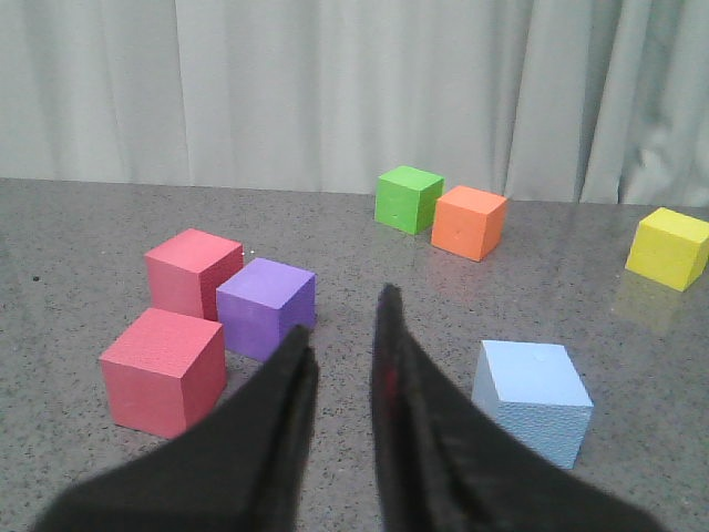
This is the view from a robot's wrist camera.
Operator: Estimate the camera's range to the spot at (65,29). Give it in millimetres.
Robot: That's 694 mm.
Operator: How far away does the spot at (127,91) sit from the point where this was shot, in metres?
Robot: Approximately 0.719 m.
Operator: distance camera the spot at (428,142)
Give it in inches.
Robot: I'd estimate 29.4 in.
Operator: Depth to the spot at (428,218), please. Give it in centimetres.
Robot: It's about 67.9 cm away.
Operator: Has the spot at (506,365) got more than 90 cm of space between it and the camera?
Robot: No.
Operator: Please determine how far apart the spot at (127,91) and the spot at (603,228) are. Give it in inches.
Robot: Roughly 25.3 in.
